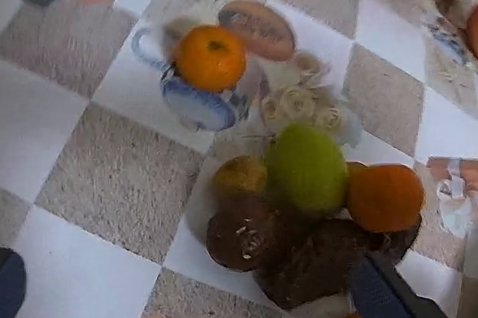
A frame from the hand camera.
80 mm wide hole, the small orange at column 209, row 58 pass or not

Yes.

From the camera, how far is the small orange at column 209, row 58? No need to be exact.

208 mm.

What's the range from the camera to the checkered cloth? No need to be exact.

203 mm.

